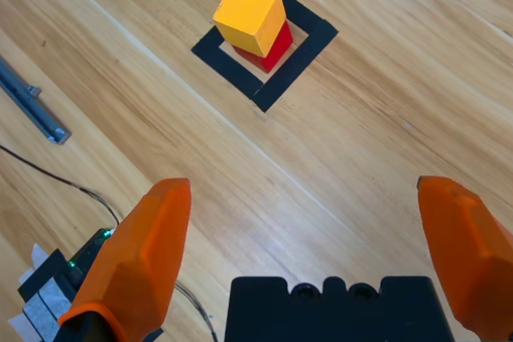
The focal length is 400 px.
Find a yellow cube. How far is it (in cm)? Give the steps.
Pixel: (250, 16)
Opposite edges: (221, 1), (280, 30)
Span in the image = sqrt((280 - 221)^2 + (30 - 1)^2) = 66 px
Actual span ≈ 5.2 cm
Distance = focal length * actual span / span in the image = 400 * 5.2 / 66 = 31.5 cm
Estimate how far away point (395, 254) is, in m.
0.33
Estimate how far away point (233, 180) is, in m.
0.36
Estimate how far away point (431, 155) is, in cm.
33.4
